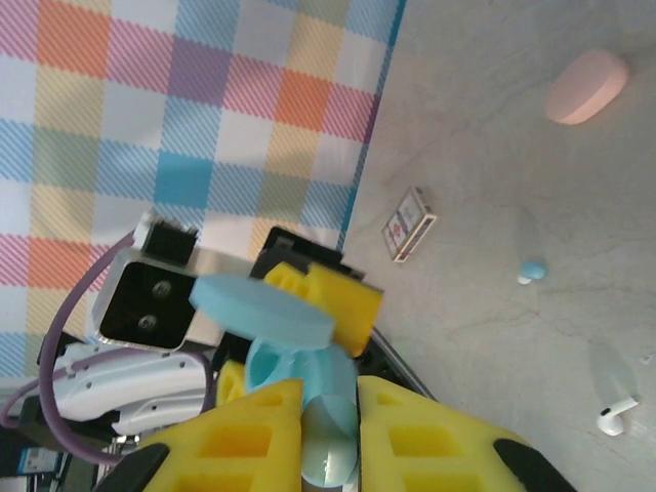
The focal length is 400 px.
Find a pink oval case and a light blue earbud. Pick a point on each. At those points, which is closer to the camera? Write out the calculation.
Pink oval case: at (586, 86), depth ≈ 30.7 cm
Light blue earbud: at (337, 436), depth ≈ 8.7 cm
Comparison: 8.7 < 30.7
Closer to the camera: light blue earbud
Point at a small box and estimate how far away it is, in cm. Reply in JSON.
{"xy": [409, 224], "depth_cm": 52.3}
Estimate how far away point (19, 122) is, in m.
0.58
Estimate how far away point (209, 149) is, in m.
0.68
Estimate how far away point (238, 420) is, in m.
0.07
